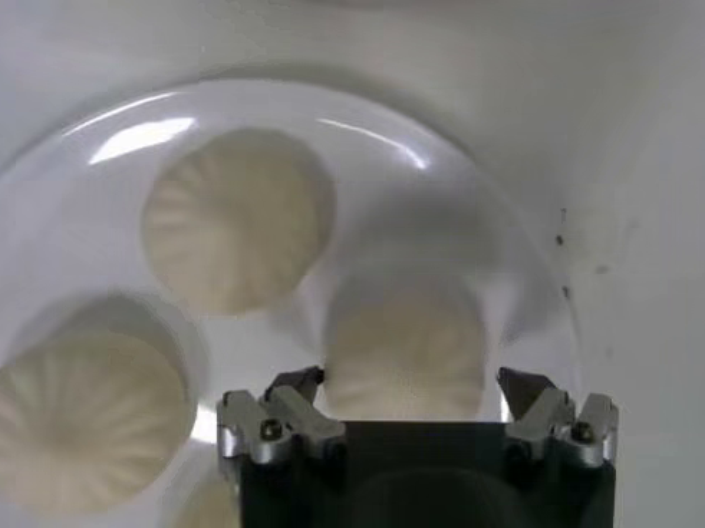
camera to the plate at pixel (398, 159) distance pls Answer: roughly 242 mm
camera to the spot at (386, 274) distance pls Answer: roughly 249 mm
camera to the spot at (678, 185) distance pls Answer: roughly 267 mm
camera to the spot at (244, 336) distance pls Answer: roughly 243 mm
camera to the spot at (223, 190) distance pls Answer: roughly 232 mm
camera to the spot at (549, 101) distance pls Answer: roughly 264 mm
